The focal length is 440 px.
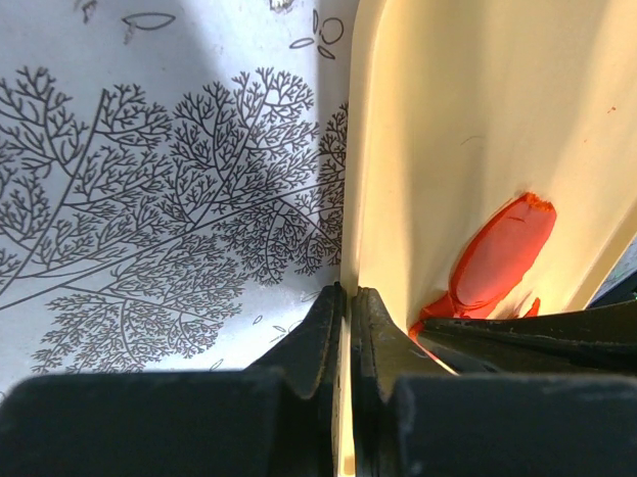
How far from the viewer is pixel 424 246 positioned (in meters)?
0.162

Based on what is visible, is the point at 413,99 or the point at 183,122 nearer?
the point at 183,122

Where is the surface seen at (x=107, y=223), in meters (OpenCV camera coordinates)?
(-0.043, -0.003, 0.095)

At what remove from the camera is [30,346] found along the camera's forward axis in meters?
0.106

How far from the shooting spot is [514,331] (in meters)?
0.161

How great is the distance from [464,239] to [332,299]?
0.259ft

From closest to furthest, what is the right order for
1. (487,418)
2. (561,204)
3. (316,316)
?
1. (487,418)
2. (316,316)
3. (561,204)

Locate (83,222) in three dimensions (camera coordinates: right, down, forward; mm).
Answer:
(-47, -3, 93)

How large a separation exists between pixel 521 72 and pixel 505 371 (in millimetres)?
103

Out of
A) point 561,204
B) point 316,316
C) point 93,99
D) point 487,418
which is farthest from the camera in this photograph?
point 561,204

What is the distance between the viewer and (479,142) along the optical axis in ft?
0.457

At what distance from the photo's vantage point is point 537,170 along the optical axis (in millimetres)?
171

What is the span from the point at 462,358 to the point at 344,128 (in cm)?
11.2

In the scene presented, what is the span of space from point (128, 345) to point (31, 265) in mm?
37

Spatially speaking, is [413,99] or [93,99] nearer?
[93,99]

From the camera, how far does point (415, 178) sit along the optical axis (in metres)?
0.134

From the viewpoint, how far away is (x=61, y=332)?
0.108 meters

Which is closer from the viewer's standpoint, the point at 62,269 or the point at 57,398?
the point at 57,398

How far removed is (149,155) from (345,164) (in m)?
0.049

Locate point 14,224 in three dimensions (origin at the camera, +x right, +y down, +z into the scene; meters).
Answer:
(-0.056, -0.003, 0.086)

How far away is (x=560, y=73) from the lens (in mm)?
138

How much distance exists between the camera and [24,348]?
0.106 metres

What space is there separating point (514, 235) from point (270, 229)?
12.2 cm
